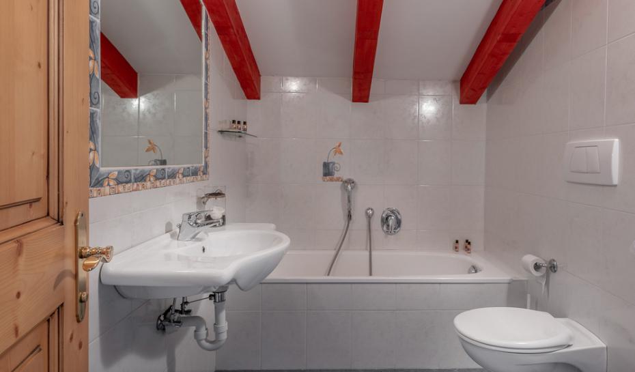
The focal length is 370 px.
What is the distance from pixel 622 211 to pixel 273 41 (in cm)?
225

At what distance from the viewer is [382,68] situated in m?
2.92

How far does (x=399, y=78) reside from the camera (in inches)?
119

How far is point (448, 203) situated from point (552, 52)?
138 centimetres

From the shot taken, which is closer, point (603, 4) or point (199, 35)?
point (603, 4)

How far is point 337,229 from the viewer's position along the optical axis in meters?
3.10

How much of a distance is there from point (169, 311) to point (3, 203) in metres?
1.12

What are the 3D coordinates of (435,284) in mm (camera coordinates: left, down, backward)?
(-744, 618, -2318)

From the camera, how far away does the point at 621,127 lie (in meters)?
1.54

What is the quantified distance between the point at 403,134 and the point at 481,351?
1881 mm

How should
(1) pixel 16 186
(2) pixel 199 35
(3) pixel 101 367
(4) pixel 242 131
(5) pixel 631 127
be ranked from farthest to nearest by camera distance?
(4) pixel 242 131, (2) pixel 199 35, (5) pixel 631 127, (3) pixel 101 367, (1) pixel 16 186

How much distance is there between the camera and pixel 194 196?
1939mm

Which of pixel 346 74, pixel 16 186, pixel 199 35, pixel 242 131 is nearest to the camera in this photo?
pixel 16 186

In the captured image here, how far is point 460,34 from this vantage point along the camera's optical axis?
8.28 feet

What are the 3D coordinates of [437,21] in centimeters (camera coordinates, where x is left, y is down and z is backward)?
(-79, -108, -242)

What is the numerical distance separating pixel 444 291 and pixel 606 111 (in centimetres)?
130

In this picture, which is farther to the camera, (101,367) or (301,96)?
(301,96)

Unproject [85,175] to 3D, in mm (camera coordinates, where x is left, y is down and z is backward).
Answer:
(456, -21, -726)

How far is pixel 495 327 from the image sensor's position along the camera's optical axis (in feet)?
5.64

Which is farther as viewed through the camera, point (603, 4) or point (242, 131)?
point (242, 131)

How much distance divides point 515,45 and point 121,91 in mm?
2335

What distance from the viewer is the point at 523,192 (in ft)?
7.84

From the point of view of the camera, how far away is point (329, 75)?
119 inches
